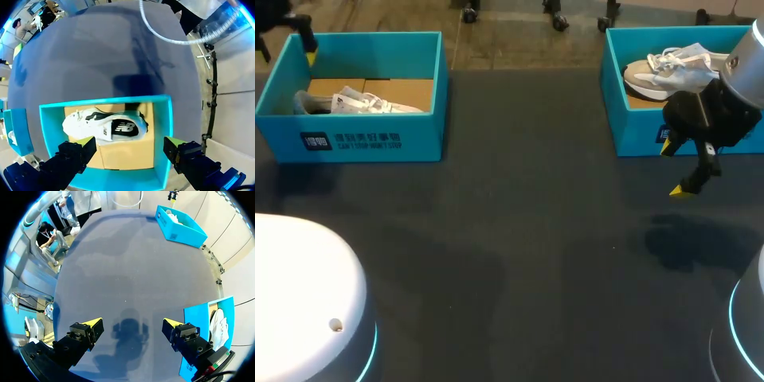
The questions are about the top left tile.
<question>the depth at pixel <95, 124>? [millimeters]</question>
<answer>232mm</answer>
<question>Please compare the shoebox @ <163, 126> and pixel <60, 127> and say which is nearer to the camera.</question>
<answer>the shoebox @ <163, 126></answer>
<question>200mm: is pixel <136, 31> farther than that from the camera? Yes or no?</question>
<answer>yes</answer>
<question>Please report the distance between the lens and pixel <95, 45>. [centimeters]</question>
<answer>35.8cm</answer>
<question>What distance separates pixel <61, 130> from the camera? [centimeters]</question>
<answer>28.7cm</answer>
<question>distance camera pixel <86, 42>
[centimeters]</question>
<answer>36.0cm</answer>
